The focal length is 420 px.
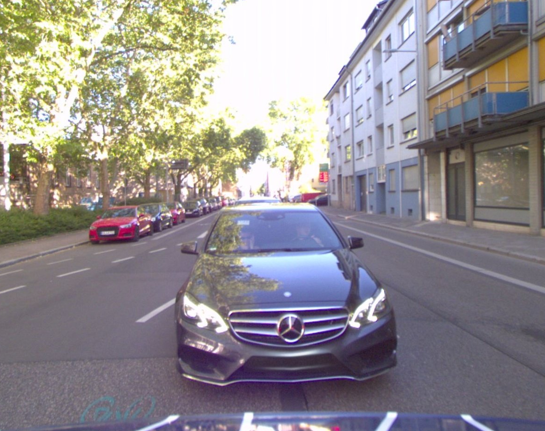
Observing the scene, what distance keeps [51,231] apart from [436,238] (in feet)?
50.6

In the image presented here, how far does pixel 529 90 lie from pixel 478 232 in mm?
5248

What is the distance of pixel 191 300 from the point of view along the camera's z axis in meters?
3.54

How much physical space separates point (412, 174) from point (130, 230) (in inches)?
615

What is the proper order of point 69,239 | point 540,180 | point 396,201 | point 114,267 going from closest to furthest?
point 114,267 → point 540,180 → point 69,239 → point 396,201

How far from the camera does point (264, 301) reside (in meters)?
3.37

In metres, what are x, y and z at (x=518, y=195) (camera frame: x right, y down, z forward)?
(9.69, -0.82, 17.35)

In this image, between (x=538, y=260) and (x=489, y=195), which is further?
(x=489, y=195)

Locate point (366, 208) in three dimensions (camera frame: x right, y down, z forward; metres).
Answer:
(7.17, -0.55, 33.10)

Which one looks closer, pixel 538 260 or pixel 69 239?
pixel 538 260

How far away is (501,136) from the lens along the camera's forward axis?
15125 millimetres

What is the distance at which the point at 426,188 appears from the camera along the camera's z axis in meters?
21.6

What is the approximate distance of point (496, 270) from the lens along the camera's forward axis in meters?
9.61

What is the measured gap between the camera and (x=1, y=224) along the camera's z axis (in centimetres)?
1494

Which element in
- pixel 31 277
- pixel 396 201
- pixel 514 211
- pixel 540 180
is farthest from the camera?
pixel 396 201

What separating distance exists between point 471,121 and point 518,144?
1740mm

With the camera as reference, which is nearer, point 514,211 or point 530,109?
point 530,109

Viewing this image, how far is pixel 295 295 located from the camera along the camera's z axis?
11.5 ft

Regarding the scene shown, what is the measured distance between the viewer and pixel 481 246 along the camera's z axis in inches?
506

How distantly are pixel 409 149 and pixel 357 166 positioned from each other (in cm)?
1471

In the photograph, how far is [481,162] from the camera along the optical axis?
17192 millimetres

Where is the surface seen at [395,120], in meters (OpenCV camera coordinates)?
(7.36, -5.78, 25.89)

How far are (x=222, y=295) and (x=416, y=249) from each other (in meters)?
10.8
